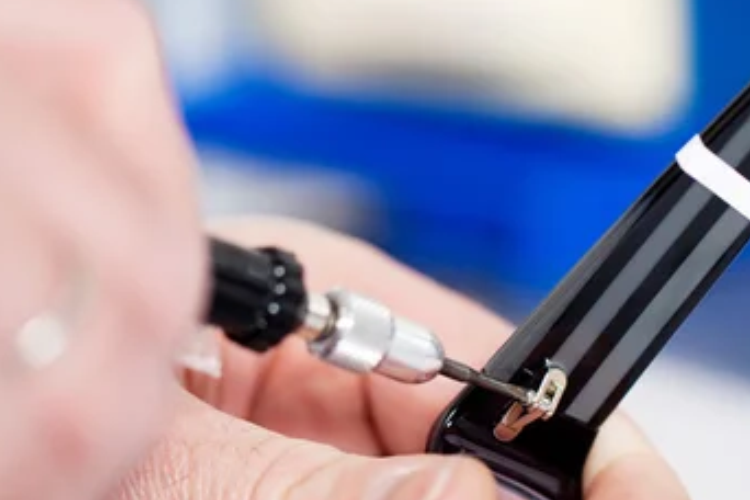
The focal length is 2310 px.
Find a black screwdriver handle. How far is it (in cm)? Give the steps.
Location: (255, 294)
Endpoints: (216, 237), (281, 338)
Apparent size = √((281 − 216)² + (338 − 237)²) = 120 px
True size ≈ 1.4 cm
Depth = focal length × true size / apparent size = 2310 × 1.4 / 120 = 26.9 cm
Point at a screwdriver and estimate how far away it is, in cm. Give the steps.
Location: (330, 321)
Endpoints: (216, 277), (531, 400)
Apparent size = √((531 − 216)² + (400 − 277)²) = 338 px
True size ≈ 4.1 cm
Depth = focal length × true size / apparent size = 2310 × 4.1 / 338 = 28.0 cm
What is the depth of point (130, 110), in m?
0.236
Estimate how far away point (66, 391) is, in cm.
21.9
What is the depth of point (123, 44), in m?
0.241
